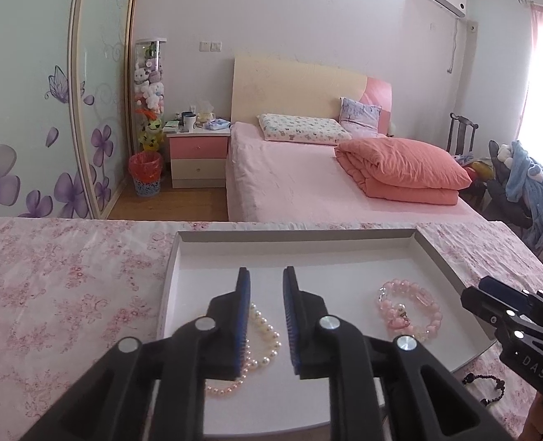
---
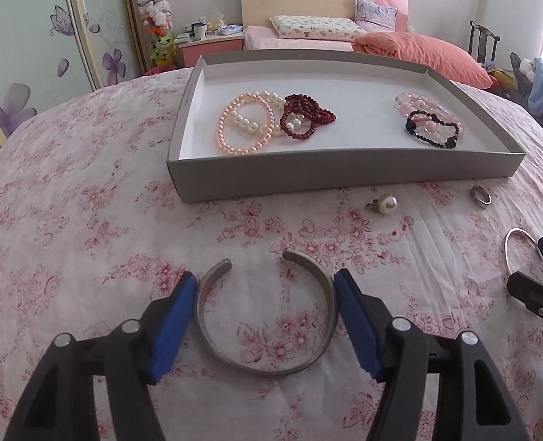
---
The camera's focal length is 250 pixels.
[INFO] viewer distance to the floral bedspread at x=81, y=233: 5.5 inches
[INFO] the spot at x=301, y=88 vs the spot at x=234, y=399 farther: the spot at x=301, y=88
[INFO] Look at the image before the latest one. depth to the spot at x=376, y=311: 9.6 inches
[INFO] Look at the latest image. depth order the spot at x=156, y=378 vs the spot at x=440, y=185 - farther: the spot at x=440, y=185
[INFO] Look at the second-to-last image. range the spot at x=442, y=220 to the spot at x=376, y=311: 43.1 inches
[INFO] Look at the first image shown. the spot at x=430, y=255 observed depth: 11.7 inches
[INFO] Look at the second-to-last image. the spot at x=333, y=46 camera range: 69.7 inches
